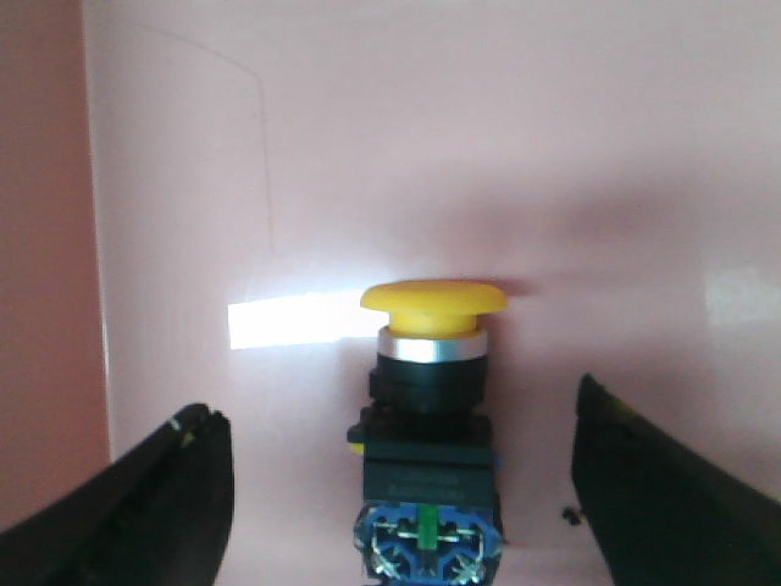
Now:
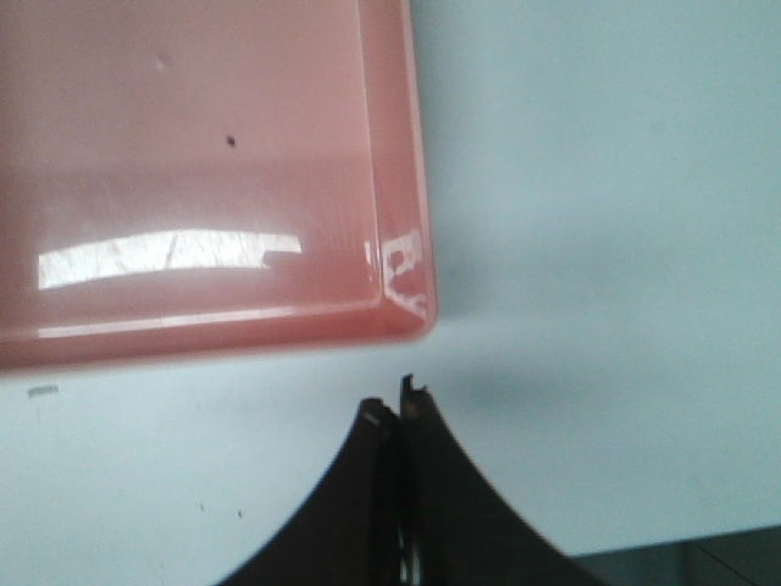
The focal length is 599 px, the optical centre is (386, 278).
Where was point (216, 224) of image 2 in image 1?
out of view
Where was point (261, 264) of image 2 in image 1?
out of view
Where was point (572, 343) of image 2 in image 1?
out of view
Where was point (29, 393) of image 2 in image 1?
out of view
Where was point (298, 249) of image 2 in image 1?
out of view
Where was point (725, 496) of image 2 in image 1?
out of view
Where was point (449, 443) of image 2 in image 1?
on the gripper
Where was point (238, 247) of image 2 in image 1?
out of view
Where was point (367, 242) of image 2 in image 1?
out of view
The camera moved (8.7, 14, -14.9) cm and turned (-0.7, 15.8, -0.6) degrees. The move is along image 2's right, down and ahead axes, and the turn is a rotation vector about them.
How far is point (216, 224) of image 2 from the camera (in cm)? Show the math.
Match in image 1: out of view, so can't triangulate
Depth by eye ≈ 33.2 cm
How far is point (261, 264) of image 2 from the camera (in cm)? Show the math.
Match in image 1: out of view, so can't triangulate
Depth by eye ≈ 33.6 cm
